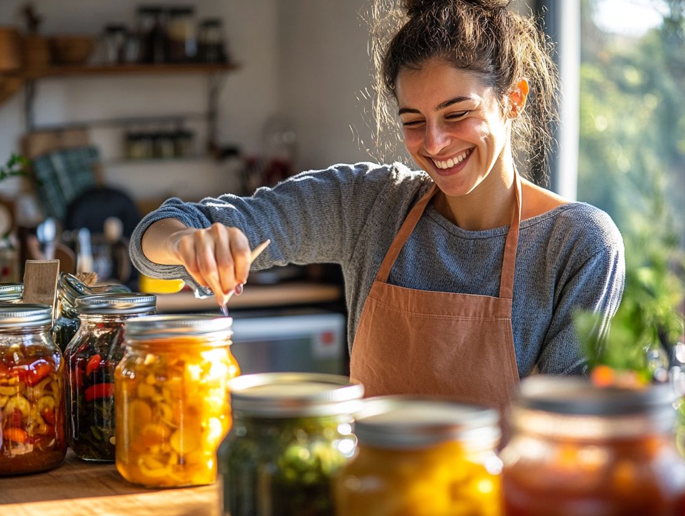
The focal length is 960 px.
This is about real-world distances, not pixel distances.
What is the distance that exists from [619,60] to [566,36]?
1.00 feet

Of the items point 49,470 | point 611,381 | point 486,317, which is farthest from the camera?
point 486,317

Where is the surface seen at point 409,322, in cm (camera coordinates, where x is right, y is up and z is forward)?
(11, -11, 159)

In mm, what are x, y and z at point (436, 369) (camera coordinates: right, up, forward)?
(150, -178, 1534)

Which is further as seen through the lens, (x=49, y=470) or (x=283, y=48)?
(x=283, y=48)

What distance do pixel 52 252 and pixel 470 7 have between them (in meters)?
1.74

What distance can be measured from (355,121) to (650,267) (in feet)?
12.2

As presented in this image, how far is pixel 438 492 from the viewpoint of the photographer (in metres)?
0.68

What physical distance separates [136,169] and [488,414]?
4.47m

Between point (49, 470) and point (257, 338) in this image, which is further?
point (257, 338)

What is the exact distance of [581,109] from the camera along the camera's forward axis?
3.41 meters

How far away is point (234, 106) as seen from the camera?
5203mm

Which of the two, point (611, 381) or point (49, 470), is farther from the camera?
point (49, 470)

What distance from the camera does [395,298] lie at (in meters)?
1.63

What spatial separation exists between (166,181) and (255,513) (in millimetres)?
4382

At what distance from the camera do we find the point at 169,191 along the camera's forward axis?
5.06 meters

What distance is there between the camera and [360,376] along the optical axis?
1.66m

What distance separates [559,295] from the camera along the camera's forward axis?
1541 millimetres

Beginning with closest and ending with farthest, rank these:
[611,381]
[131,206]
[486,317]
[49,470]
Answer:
[611,381] → [49,470] → [486,317] → [131,206]

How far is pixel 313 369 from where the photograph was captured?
162 inches

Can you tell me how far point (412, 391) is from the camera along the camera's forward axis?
1554 millimetres

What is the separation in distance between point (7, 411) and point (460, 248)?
82cm

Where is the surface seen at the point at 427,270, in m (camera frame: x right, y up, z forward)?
(0.15, -0.02, 1.68)
